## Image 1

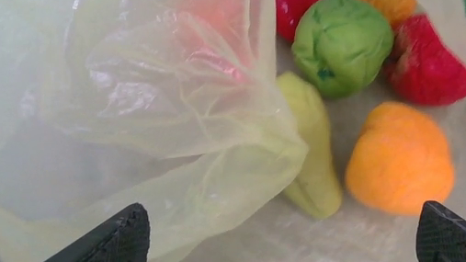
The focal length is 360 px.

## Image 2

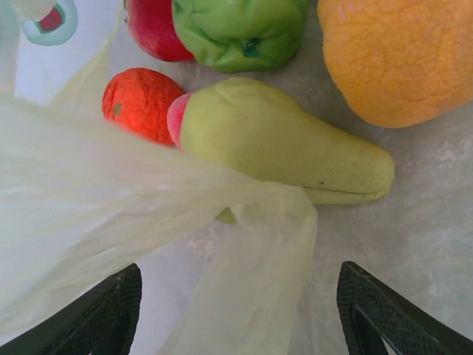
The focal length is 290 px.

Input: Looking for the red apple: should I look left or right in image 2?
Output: left
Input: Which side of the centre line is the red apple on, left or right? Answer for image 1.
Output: right
